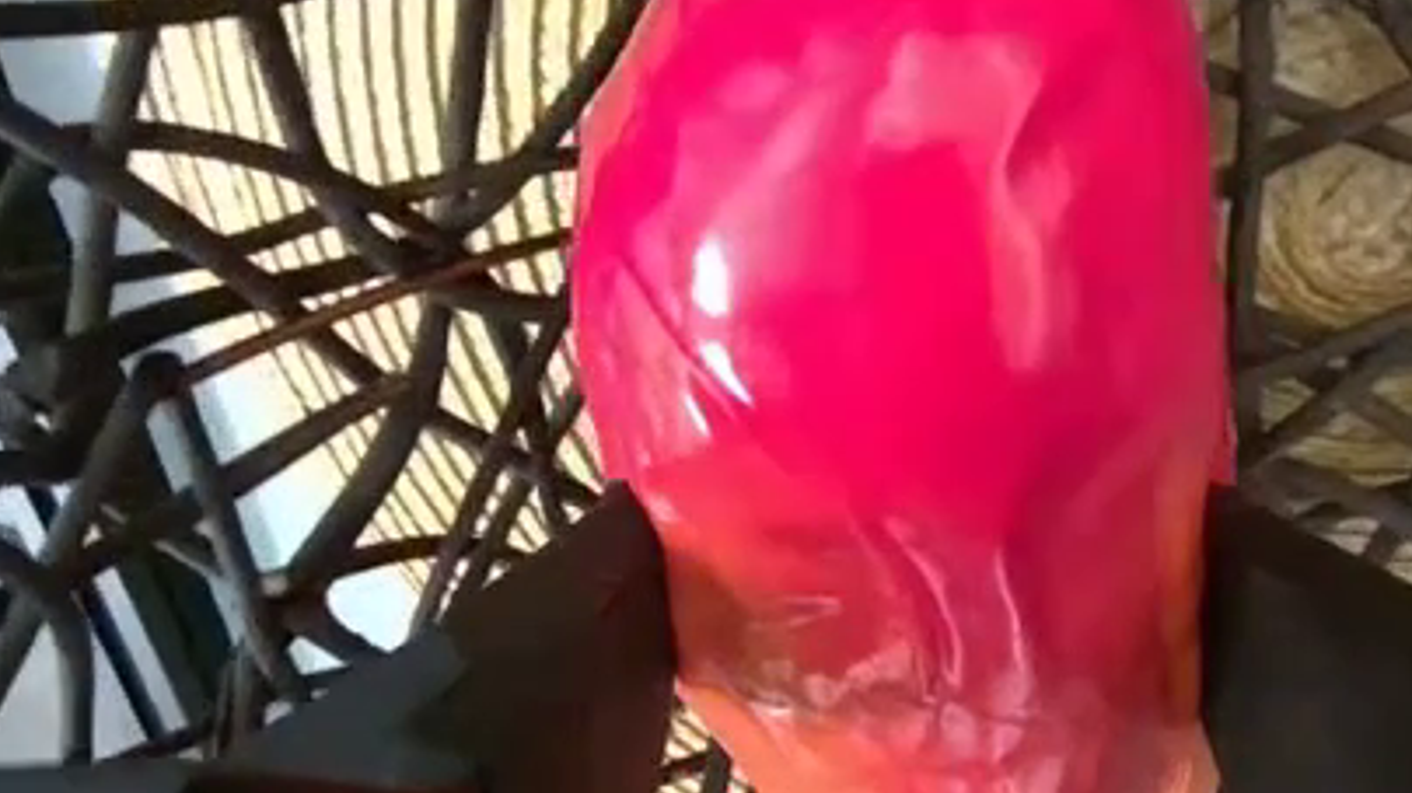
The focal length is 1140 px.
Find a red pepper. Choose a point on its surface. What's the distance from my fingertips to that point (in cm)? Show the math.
Where the fingertips would meet: at (933, 533), depth ≈ 11.0 cm
Red pepper: at (899, 302), depth ≈ 8.2 cm
Ahead = object depth − fingertip depth = 8.2 − 11.0 = -2.8 cm
Right of the fingertips ≈ -0.5 cm
Down from the fingertips ≈ -2.1 cm
Total distance = √(ahead² + right² + down²) = √((-2.8)² + (-0.5)² + (-2.1)²) = 3.5 cm
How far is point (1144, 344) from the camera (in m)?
0.087
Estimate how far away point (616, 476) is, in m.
0.095
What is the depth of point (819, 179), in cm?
8.2
